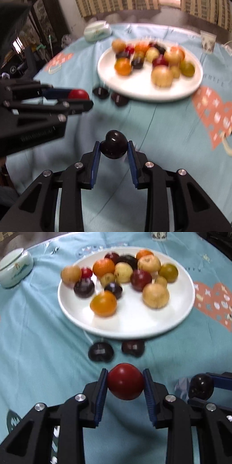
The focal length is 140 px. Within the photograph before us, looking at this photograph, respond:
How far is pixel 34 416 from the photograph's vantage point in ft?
0.197

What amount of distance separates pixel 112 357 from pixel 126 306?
9.5cm

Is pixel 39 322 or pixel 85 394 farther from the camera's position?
pixel 39 322

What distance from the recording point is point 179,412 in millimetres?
64

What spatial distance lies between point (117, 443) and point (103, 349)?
129mm

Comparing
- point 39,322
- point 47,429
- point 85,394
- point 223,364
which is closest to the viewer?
point 47,429

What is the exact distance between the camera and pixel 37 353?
0.207m

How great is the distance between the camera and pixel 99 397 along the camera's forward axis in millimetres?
86

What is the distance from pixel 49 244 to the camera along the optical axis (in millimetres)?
389

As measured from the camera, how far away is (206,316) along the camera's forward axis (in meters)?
0.211

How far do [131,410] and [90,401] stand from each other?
4.04 inches

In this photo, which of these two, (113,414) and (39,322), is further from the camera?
(39,322)

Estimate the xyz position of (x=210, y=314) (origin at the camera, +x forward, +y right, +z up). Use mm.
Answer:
(213, 182, 62)

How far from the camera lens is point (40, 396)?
177mm

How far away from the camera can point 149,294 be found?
0.653 ft

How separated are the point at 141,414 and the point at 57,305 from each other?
0.240m

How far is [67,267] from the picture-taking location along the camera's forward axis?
0.208 meters

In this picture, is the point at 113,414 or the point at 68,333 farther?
the point at 68,333

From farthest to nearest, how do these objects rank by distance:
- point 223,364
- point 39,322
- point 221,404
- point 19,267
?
1. point 19,267
2. point 39,322
3. point 223,364
4. point 221,404

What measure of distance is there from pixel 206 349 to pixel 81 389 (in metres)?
0.205

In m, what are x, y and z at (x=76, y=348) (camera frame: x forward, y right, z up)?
(0.205, -0.061, -0.002)

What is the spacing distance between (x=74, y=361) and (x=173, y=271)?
0.785ft

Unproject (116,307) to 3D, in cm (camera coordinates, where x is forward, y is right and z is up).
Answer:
(20.4, 0.0, 6.3)
